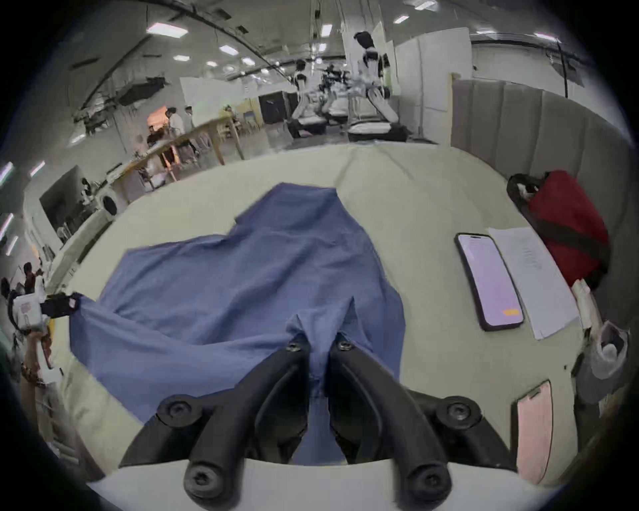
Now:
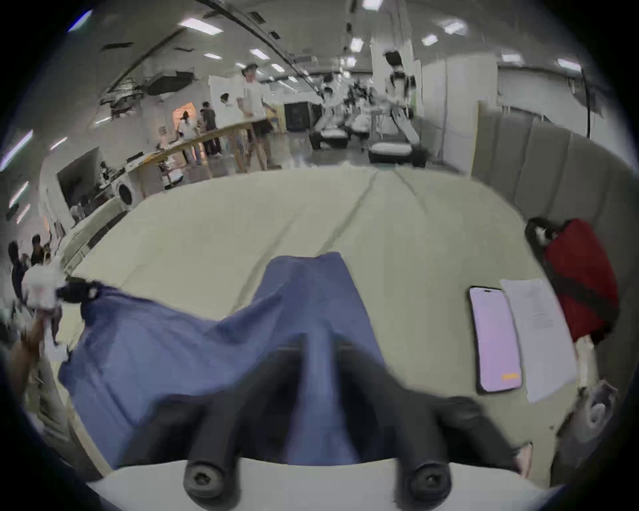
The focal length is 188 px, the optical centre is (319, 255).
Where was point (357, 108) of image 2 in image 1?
[333, 92]
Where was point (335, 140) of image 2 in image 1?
[313, 126]
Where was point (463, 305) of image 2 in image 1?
[453, 250]
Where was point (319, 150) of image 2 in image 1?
[298, 138]
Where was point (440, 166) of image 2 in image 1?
[420, 141]
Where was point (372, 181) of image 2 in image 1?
[353, 154]
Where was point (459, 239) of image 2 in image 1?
[442, 195]
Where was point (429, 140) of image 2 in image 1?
[408, 118]
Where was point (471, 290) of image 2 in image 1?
[459, 237]
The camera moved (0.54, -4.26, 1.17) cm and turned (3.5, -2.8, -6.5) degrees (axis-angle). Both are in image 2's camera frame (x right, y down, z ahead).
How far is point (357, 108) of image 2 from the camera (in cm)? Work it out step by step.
In image 1: (333, 92)
Lens distortion: too large to triangulate
Depth by eye ≈ 339.0 cm
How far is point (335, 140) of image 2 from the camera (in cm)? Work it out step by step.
In image 1: (313, 126)
Lens distortion: too large to triangulate
Depth by eye ≈ 298.0 cm
